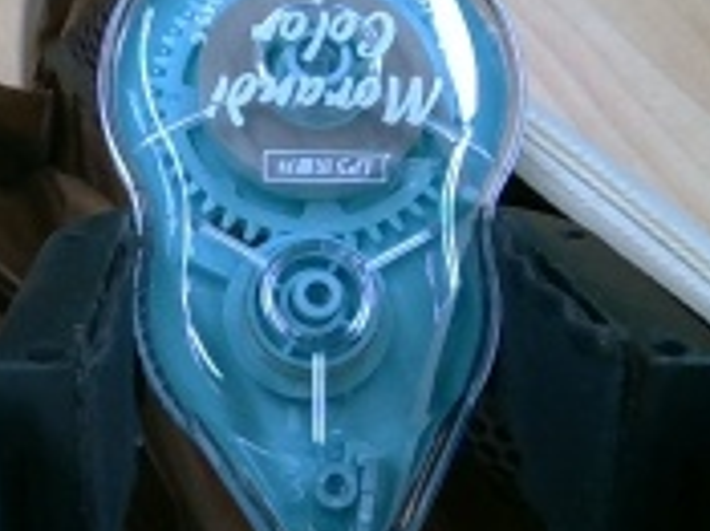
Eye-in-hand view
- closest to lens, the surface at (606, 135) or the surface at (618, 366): surface at (618, 366)
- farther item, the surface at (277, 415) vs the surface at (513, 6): surface at (513, 6)
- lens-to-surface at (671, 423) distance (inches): 2.8
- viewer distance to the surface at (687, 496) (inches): 2.9
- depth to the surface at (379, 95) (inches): 3.6
